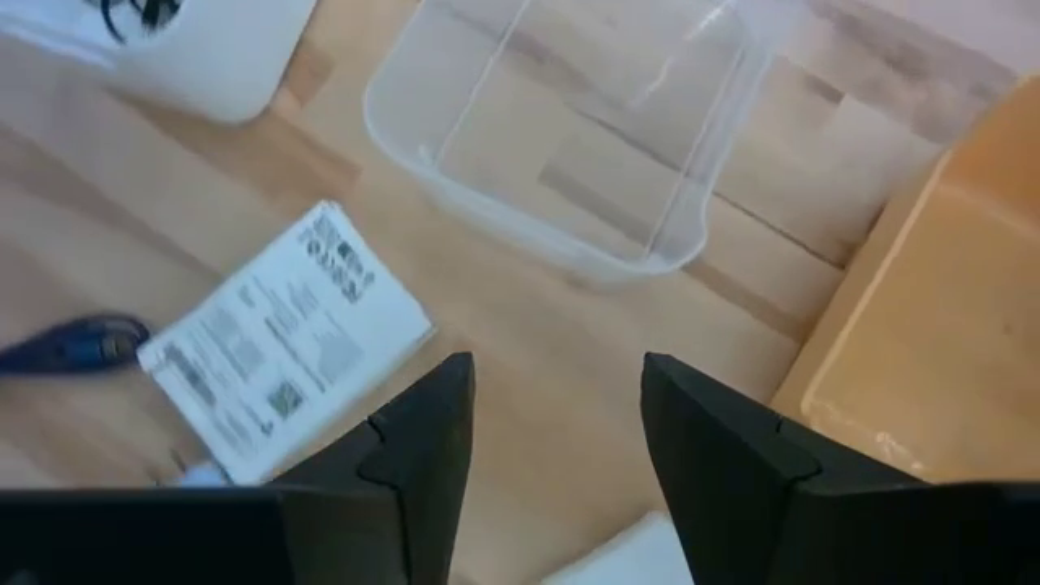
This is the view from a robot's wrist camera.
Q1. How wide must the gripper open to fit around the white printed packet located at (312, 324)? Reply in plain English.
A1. The white printed packet located at (312, 324): about 4.3 inches.

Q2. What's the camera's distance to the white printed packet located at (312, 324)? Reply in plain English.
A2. It's about 9.5 inches away.

